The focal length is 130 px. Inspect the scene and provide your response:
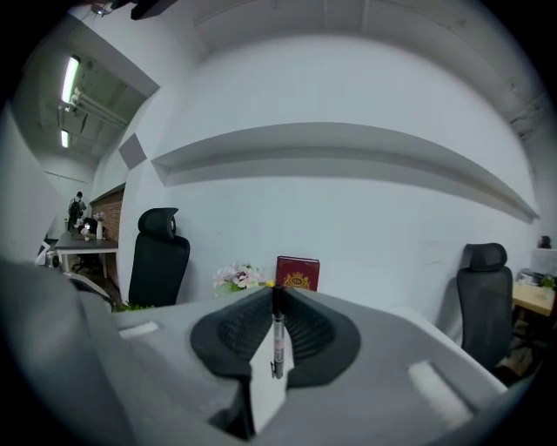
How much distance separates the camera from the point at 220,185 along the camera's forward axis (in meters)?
0.646

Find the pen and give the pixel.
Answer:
[276, 338]

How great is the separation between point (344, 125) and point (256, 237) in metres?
0.585

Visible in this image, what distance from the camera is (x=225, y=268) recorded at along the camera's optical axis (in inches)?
17.58

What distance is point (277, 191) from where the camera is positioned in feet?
1.907

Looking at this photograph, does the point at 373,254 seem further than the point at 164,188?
No

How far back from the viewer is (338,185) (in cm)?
52.8

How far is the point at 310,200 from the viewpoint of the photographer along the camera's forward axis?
55.0 centimetres

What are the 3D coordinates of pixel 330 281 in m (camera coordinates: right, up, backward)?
(0.215, -0.255, -0.512)

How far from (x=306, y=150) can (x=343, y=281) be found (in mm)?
611

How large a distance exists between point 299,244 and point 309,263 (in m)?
0.117

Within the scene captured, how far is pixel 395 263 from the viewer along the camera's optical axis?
457 millimetres

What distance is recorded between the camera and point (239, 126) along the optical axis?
46.9 cm

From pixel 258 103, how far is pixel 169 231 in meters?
0.699

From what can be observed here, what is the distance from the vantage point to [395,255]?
1.507 feet

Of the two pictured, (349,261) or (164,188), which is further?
(164,188)

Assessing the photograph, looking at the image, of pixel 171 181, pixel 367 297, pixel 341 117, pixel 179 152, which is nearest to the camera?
pixel 341 117

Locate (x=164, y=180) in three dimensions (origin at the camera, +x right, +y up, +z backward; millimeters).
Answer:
(-833, 297, -746)
